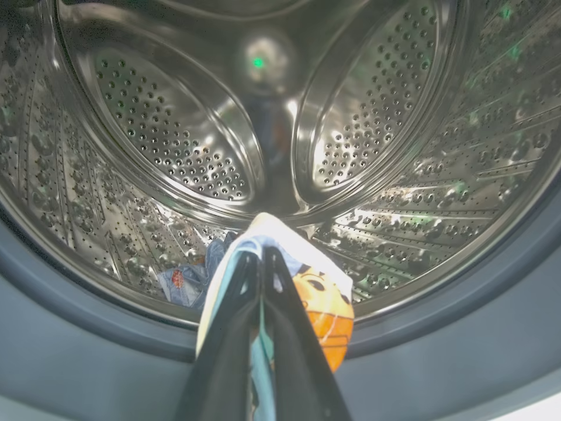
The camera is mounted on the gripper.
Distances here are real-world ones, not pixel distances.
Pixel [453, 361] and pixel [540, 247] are 0.083 m apart.
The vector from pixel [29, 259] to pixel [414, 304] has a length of 0.265 m.
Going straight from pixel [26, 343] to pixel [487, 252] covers 0.277 m.
